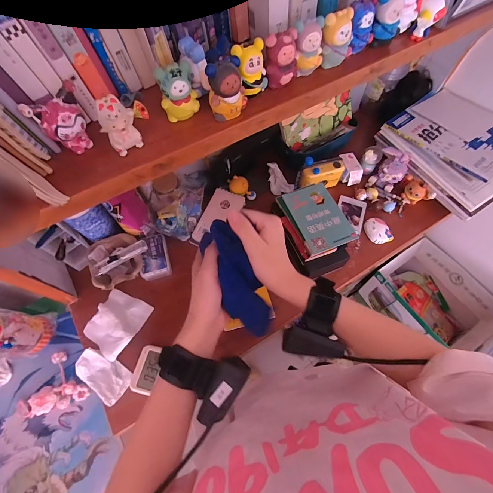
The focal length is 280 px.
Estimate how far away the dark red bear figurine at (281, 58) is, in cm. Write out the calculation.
Edges: (281, 31), (280, 87)
Actual size ≈ 6.2 cm
Size in the image = sqrt((281 - 280)^2 + (87 - 31)^2) = 56 px
Distance = focal length * actual size / size in the image = 280 * 6.2 / 56 = 31.0 cm
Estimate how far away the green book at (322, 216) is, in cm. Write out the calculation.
Edges: (299, 188), (334, 249)
Actual size ≈ 14.0 cm
Size in the image = sqrt((334 - 299)^2 + (249 - 188)^2) = 70 px
Distance = focal length * actual size / size in the image = 280 * 14.0 / 70 = 56.0 cm
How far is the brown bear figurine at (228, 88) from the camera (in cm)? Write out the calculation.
Edges: (219, 59), (231, 119)
Actual size ≈ 6.4 cm
Size in the image = sqrt((231 - 219)^2 + (119 - 59)^2) = 61 px
Distance = focal length * actual size / size in the image = 280 * 6.4 / 61 = 29.4 cm
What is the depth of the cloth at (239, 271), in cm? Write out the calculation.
Edges: (214, 220), (260, 336)
Actual size ≈ 16.0 cm
Size in the image = sqrt((260 - 214)^2 + (336 - 220)^2) = 125 px
Distance = focal length * actual size / size in the image = 280 * 16.0 / 125 = 35.8 cm
